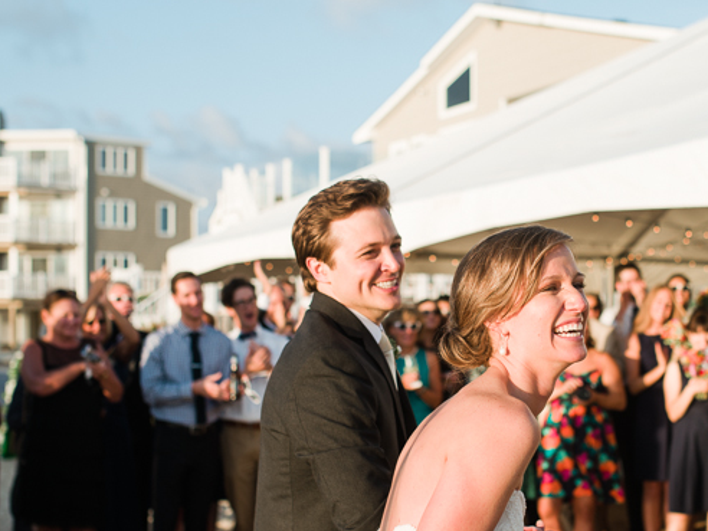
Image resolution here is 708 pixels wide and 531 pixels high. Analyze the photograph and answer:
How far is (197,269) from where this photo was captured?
357 inches

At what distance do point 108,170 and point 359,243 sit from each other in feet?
193

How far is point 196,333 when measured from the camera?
6603mm

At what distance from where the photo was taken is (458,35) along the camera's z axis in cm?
2594

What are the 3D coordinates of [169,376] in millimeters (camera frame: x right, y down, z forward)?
(-1106, 672, 6474)

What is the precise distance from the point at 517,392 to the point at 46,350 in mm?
5104

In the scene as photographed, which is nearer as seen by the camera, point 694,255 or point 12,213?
point 694,255

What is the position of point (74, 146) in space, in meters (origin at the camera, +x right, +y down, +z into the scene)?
(-15.08, -6.44, 59.44)

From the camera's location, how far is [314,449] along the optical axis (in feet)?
6.90

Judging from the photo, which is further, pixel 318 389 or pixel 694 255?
pixel 694 255

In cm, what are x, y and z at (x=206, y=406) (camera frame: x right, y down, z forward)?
(-88, 85, 641)

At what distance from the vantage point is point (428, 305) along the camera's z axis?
8073 mm

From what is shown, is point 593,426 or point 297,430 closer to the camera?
point 297,430

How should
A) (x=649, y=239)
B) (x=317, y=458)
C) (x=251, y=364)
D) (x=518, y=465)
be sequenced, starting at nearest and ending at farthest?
(x=518, y=465)
(x=317, y=458)
(x=251, y=364)
(x=649, y=239)

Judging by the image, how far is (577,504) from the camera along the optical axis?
672 centimetres

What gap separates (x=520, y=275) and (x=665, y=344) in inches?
224

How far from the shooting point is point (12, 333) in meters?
58.4

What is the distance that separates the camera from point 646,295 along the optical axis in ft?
24.6

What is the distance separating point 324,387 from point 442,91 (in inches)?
994

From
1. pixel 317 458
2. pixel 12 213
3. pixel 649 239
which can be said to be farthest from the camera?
pixel 12 213

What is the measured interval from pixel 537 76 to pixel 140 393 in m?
18.9

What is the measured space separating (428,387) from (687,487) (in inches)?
74.1

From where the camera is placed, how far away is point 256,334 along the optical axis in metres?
6.85
